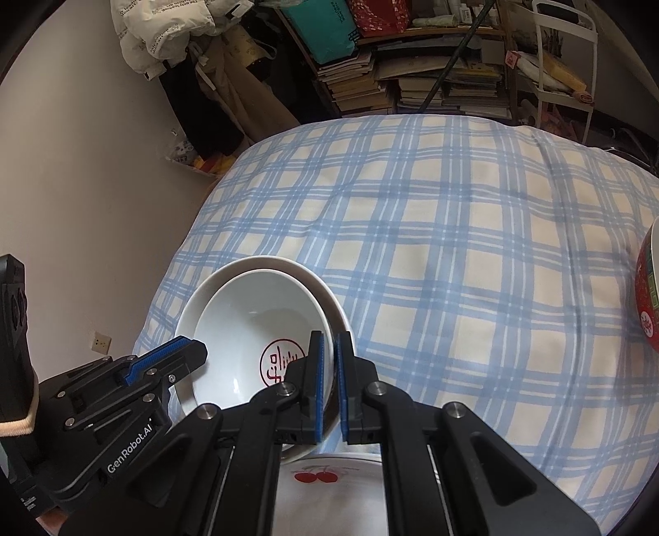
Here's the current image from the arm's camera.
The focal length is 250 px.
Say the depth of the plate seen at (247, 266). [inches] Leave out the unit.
6.2
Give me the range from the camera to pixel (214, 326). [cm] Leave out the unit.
16.3
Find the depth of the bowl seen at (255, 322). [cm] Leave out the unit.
16.9
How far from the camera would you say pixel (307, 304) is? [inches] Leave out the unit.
5.7
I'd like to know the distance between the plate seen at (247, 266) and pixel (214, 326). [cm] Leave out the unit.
5.1
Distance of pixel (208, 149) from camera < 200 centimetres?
yes
